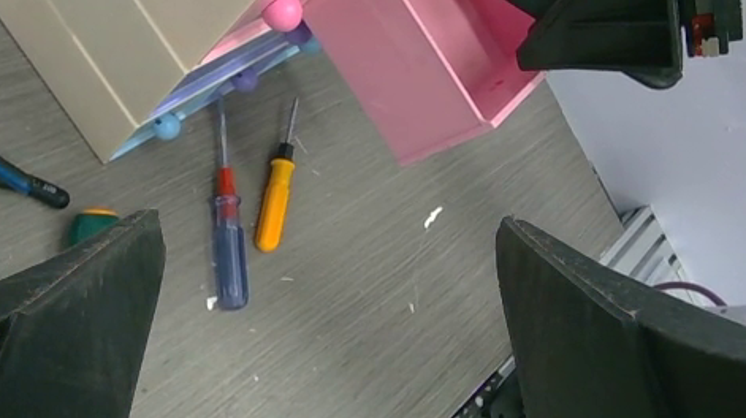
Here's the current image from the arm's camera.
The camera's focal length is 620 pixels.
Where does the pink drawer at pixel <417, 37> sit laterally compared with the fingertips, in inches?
right: 1.6

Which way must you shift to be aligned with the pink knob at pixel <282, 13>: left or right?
left

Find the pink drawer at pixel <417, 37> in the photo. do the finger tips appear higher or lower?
lower

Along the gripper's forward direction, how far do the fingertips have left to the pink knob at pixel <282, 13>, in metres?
0.157

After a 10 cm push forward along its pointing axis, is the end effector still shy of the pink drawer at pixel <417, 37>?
yes

